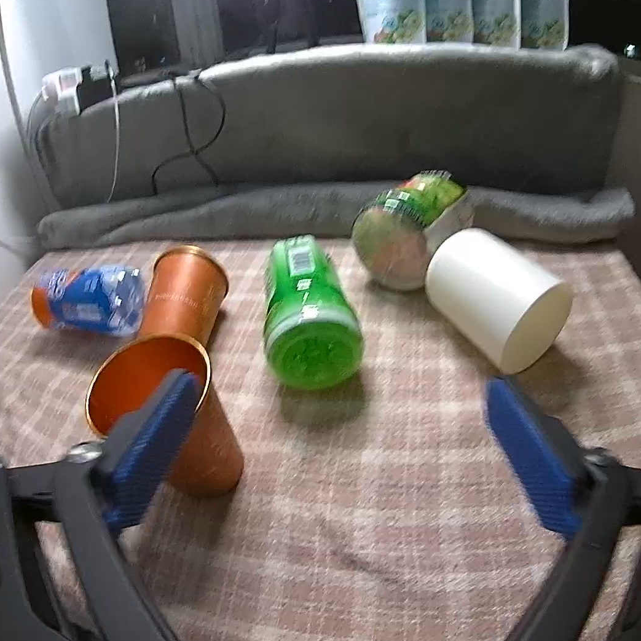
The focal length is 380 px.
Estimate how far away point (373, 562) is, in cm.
15.2
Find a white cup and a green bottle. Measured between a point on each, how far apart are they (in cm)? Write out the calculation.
White cup: pixel (498, 297), depth ≈ 22.3 cm
Green bottle: pixel (314, 345), depth ≈ 23.3 cm
Difference in the image plane ≈ 11.9 cm
Depth difference = 23.3 - 22.3 = 1.0 cm
Straight-line distance = √(difference in the image plane² + depth difference²) = √(11.9² + 1.0²) = 11.9 cm
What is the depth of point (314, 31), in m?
0.421
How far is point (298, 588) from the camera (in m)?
0.143
